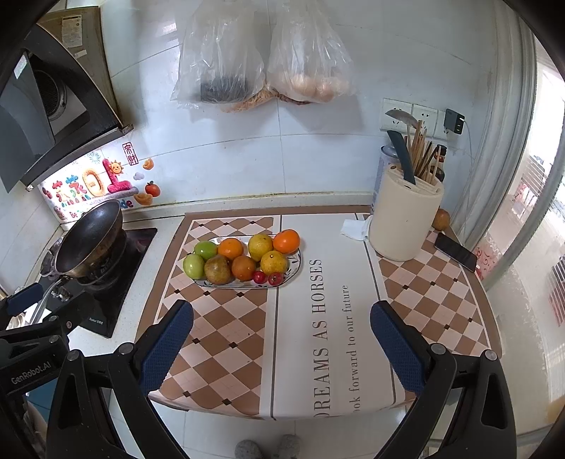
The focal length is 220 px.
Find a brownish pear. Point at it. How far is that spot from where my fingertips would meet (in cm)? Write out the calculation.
Where the fingertips would meet: pixel (283, 300), depth ≈ 12.9 cm
Brownish pear: pixel (218, 270), depth ≈ 44.9 cm
Ahead = object depth - fingertip depth = 44.9 - 12.9 = 32.0 cm
Right of the fingertips ≈ -13.5 cm
Down from the fingertips ≈ 2.8 cm
Distance = √(ahead² + right² + down²) = √(32.0² + (-13.5)² + 2.8²) = 34.8 cm
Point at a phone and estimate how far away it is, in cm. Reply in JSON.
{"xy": [455, 252], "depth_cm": 48.0}
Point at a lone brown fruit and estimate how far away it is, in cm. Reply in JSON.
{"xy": [441, 219], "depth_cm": 52.8}
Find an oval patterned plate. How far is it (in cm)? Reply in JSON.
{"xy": [296, 268], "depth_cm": 48.4}
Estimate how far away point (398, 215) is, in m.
0.419
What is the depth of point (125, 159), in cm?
53.7
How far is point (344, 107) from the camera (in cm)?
45.0
